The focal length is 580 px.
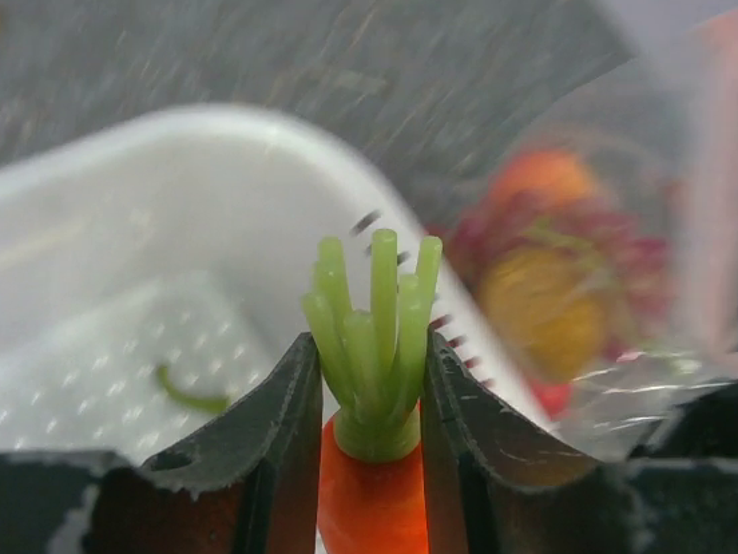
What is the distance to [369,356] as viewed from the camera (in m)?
0.125

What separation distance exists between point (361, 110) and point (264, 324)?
202mm

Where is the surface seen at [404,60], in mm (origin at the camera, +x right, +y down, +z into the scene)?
(31, -191, 507)

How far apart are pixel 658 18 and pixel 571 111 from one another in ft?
0.708

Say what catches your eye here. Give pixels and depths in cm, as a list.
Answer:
- carrot (376, 513): 13.9 cm

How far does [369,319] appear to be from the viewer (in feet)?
0.417

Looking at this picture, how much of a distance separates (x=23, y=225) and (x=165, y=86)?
208 millimetres

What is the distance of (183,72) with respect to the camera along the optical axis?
1.381ft

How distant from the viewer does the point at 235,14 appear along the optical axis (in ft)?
1.491

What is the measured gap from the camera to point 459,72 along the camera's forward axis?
529 millimetres

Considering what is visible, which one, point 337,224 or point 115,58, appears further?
point 115,58

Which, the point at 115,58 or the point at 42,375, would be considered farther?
the point at 115,58

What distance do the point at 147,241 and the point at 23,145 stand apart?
0.422ft

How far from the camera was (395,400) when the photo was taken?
0.129 metres

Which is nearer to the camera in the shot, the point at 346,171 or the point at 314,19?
the point at 346,171

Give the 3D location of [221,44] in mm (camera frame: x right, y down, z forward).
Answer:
(-113, -177, 441)

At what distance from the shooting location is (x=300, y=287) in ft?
1.111

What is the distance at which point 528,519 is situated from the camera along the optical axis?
48 millimetres
